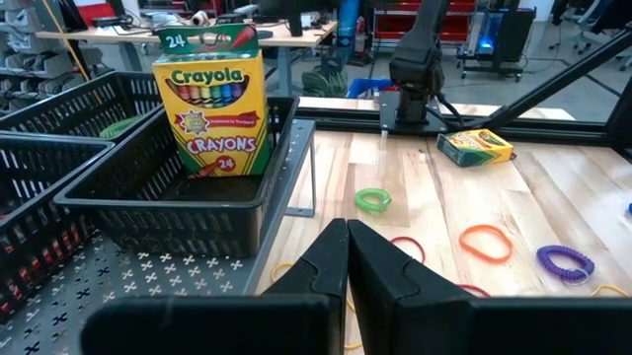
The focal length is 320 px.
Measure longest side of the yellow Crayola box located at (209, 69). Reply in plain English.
11.4 cm or so.
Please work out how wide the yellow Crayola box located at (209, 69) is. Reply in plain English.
About 7.3 cm across.
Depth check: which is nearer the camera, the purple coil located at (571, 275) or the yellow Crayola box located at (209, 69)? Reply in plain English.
The yellow Crayola box is closer.
